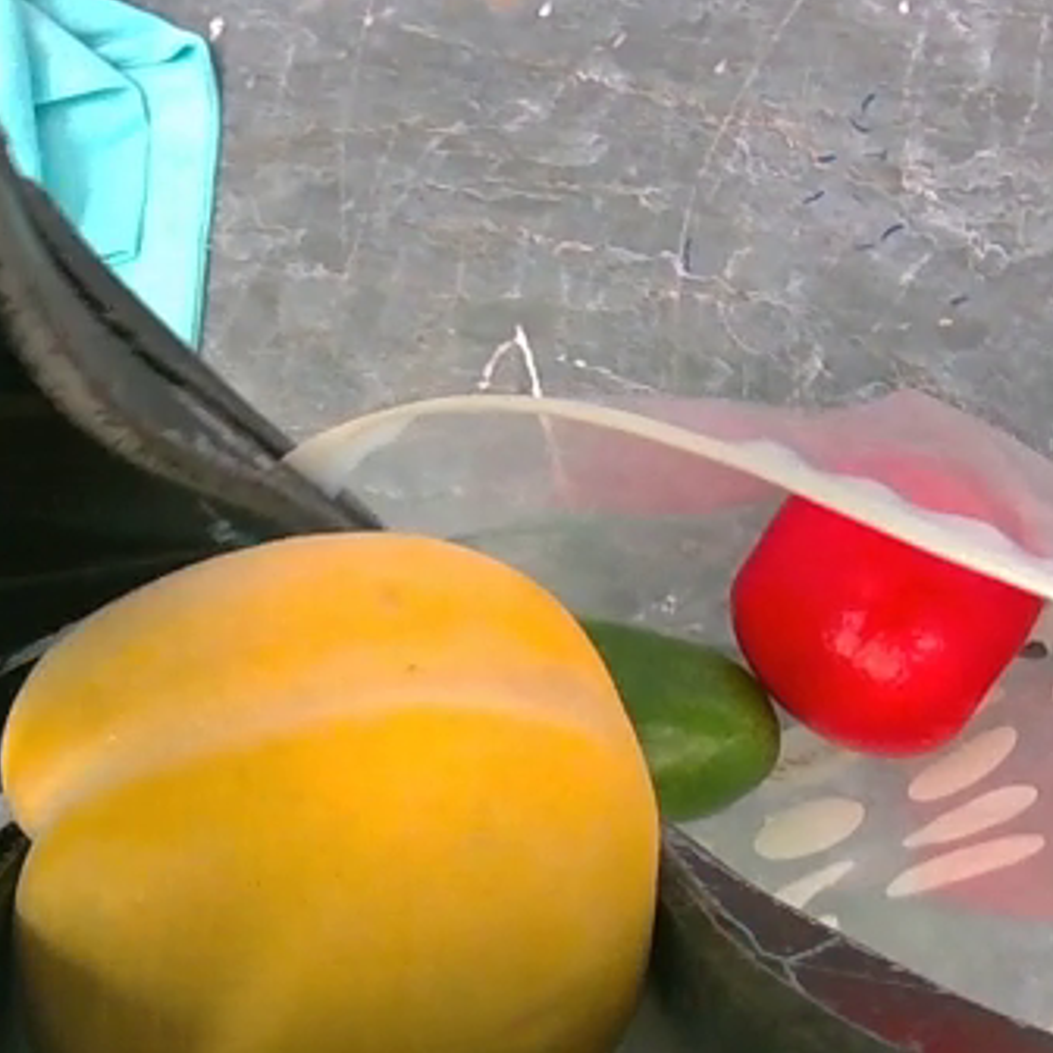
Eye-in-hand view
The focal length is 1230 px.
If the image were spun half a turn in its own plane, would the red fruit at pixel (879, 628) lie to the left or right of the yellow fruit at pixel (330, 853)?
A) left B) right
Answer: A)
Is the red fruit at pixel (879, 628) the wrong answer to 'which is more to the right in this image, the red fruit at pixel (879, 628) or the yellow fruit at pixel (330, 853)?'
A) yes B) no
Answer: B)
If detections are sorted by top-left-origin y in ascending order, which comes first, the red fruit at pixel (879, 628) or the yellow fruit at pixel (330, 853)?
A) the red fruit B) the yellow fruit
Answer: A)
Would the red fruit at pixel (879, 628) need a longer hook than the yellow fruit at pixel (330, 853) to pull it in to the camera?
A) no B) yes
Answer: B)
